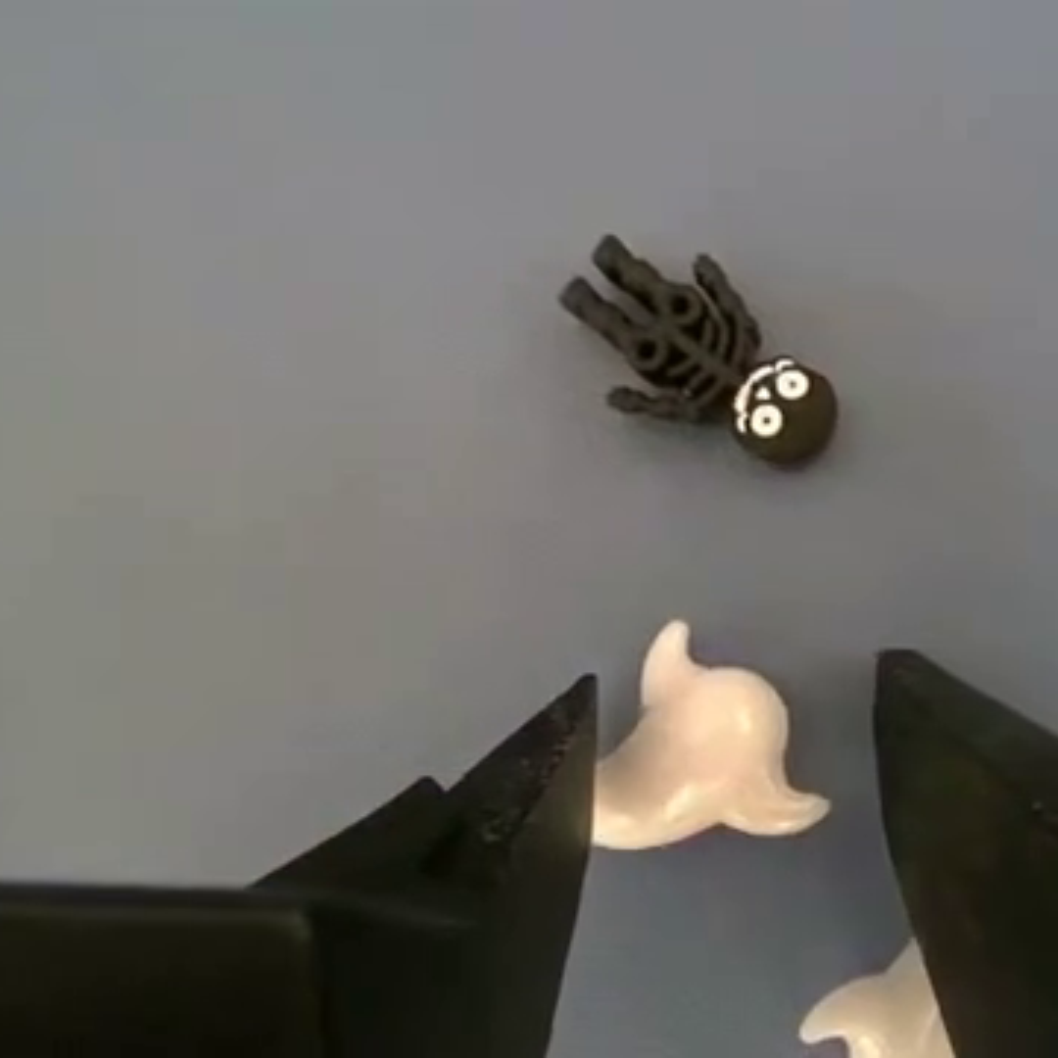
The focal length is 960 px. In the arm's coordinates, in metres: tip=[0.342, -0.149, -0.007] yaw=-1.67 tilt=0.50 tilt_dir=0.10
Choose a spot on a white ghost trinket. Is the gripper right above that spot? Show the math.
White ghost trinket: at (692, 747)
Where the gripper would land: (710, 704)
Offset right in the picture ~ -0.002 m
Offset up in the picture ~ -0.004 m
Picture right, in the arm's axes = (cos(yaw), sin(yaw)) = (cos(-1.67), sin(-1.67)) = (-0.099, -0.995)
Picture up, in the arm's axes = (-sin(yaw), cos(yaw)) = (0.995, -0.099)
Move = offset right * picture right + offset up * picture up = -0.002 * (-0.099, -0.995) + (-0.004) * (0.995, -0.099) = (-0.004, 0.002) m
Goal = tip + move = (0.342, -0.149) + (-0.004, 0.002) = (0.338, -0.147) m
Length of the move = sqrt((-0.004)**2 + 0.002**2) = 0.004 m
Lined up (within 0.02 m)? 0.004 < 0.02, so yes
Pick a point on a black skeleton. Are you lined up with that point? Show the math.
Black skeleton: at (697, 348)
Where the gripper would land: (710, 704)
Offset right in the picture ~ -0.001 m
Offset up in the picture ~ 0.039 m
Picture right, in the arm's axes = (cos(yaw), sin(yaw)) = (cos(-1.67), sin(-1.67)) = (-0.099, -0.995)
Picture up, in the arm's axes = (-sin(yaw), cos(yaw)) = (0.995, -0.099)
Move = offset right * picture right + offset up * picture up = -0.001 * (-0.099, -0.995) + 0.039 * (0.995, -0.099) = (0.039, -0.003) m
Goal = tip + move = (0.342, -0.149) + (0.039, -0.003) = (0.381, -0.152) m
Length of the move = sqrt(0.039**2 + (-0.003)**2) = 0.039 m
Lined up (within 0.02 m)? 0.039 >= 0.02, so no
